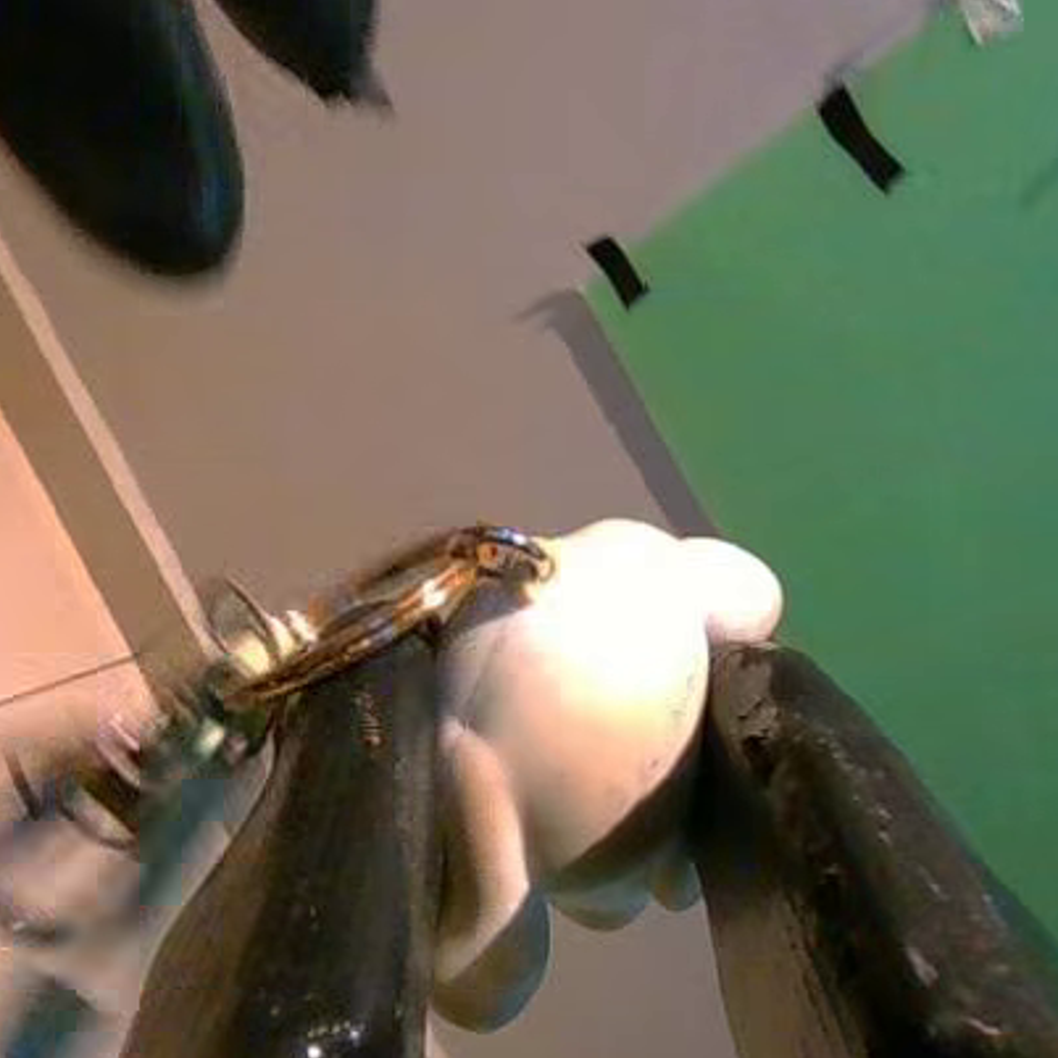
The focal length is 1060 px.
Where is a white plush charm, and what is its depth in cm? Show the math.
Position in the image: (572, 690)
Edges: (497, 1023), (644, 523)
Apparent span = √((644 − 497)² + (1023 − 523)²) = 521 px
Real span ≈ 4.4 cm
Distance from the camera = focal length × real span / apparent span = 1060 × 4.4 / 521 = 9.0 cm
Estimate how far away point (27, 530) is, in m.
0.957
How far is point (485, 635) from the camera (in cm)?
8.4
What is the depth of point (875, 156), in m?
0.560
